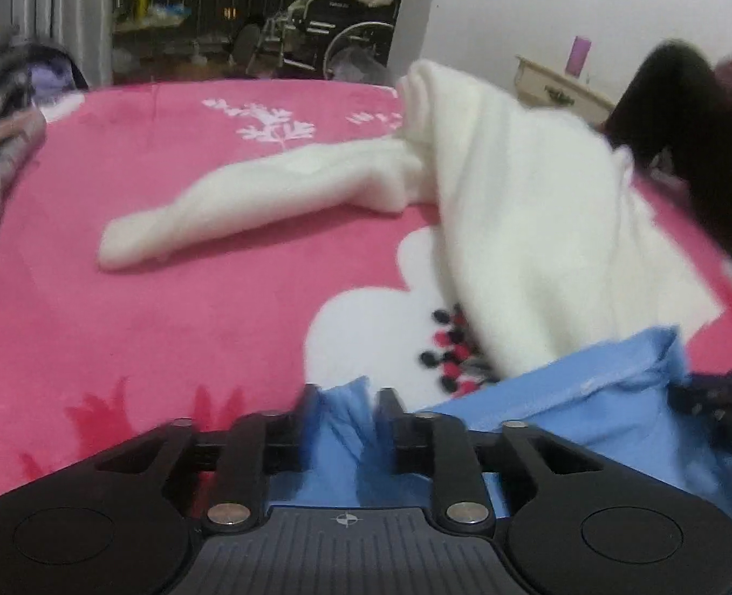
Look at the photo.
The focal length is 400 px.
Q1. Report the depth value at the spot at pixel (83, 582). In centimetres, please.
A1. 3.5 cm.

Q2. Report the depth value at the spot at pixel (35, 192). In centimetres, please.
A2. 21.3 cm.

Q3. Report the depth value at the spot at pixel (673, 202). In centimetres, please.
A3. 55.3 cm.

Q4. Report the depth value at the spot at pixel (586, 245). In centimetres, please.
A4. 23.4 cm.

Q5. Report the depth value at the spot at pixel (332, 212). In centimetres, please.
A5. 25.0 cm.

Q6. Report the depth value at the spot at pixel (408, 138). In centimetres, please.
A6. 27.5 cm.

